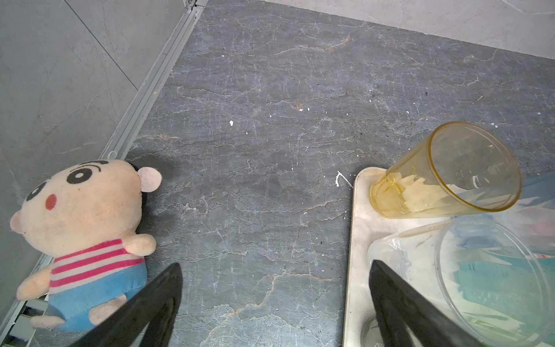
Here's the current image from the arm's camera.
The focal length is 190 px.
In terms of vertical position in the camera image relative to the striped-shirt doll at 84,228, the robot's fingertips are further down.
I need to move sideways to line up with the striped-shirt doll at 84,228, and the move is 199mm left.
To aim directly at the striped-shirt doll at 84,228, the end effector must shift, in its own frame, down.
